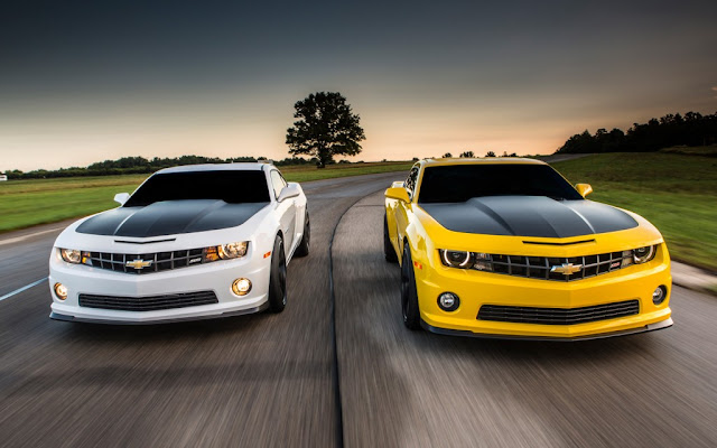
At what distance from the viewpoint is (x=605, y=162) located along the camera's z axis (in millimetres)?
38781

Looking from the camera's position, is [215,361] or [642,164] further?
[642,164]

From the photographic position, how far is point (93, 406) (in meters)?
2.65

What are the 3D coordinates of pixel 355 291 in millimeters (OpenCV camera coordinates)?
(-31, 759, 4859)

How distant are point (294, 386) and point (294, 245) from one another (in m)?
3.18

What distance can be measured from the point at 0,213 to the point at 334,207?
11.8 metres

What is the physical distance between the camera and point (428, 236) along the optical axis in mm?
3377

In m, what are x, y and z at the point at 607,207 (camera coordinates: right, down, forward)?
(2.29, -0.15, 3.98)

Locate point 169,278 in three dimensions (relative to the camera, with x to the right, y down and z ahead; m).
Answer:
(-1.48, 0.42, 3.39)

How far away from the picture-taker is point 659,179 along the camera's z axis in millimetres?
22453

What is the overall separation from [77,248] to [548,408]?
3.67 m

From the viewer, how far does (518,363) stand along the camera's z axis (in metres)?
3.08

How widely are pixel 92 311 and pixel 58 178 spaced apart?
8034 cm

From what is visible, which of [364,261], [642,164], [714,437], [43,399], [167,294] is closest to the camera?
[714,437]

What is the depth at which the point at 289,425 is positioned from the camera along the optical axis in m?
2.39

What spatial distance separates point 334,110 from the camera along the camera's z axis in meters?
68.1

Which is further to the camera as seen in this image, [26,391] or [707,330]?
[707,330]

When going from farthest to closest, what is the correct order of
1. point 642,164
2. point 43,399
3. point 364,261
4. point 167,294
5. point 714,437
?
point 642,164 > point 364,261 > point 167,294 > point 43,399 > point 714,437

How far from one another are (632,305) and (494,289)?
100 cm

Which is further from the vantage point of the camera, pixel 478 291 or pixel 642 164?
pixel 642 164

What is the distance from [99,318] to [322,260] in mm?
3446

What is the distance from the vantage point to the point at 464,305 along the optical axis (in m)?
3.08

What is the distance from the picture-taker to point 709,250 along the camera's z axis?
270 inches
